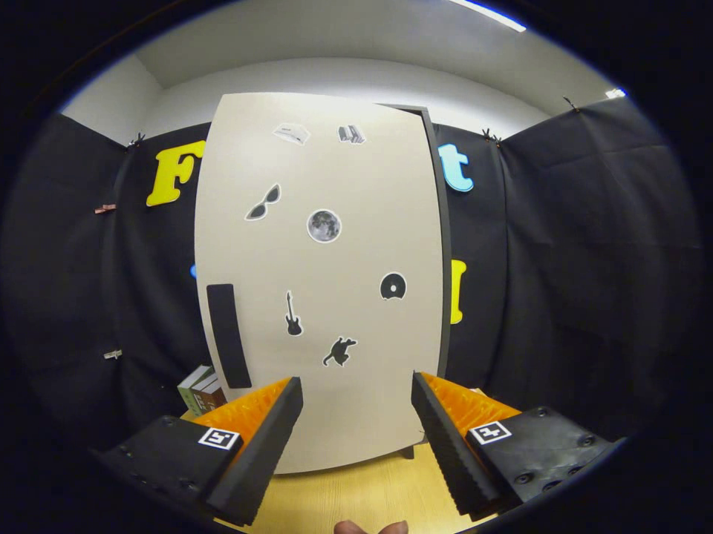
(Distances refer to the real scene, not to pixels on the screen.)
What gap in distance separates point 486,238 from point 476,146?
600mm

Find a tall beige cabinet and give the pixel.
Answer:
[318,282]

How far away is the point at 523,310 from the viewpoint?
3.251 ft

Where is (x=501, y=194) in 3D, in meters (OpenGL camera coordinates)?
(0.775, 0.453, -1.086)

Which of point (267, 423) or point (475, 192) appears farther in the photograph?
point (475, 192)

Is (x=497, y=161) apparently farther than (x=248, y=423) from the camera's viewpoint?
Yes

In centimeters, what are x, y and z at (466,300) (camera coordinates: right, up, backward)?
(52.2, -18.0, -106.7)

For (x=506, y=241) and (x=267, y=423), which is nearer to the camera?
(x=267, y=423)

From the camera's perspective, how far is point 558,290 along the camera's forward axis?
794 mm

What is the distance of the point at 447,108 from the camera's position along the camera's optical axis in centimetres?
105.8

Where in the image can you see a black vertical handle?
[228,335]

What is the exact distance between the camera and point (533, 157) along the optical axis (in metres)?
0.852

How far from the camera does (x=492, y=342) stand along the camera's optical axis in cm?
109.6

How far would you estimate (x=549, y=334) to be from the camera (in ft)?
2.653

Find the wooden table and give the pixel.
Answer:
(356, 493)

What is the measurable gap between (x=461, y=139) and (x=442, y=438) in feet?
4.619

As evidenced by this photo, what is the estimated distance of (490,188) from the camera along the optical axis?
1.073m

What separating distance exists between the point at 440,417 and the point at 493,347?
1.300 m

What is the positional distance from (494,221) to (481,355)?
2.645 feet

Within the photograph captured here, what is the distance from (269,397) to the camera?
110 mm
